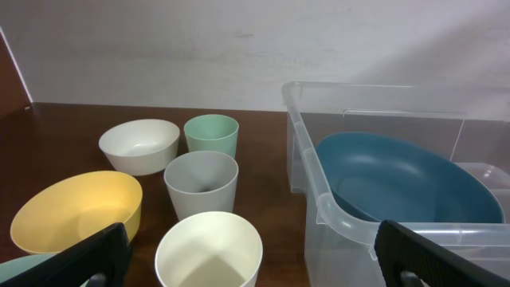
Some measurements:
Question: Nudging the white cup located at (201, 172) sideways with fingers on its right side in the camera's view: away from the gripper or toward the gripper? Answer in JSON.
Answer: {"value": "away from the gripper"}

Question: Pushing the container located at (449, 119) leftward: does that bring it nearer the image centre? Answer in JSON.
Answer: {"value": "yes"}

Question: To approach the white cup from its side facing away from the gripper, should you come in from the right or left, in the camera's view? Answer in JSON.
Answer: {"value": "left"}

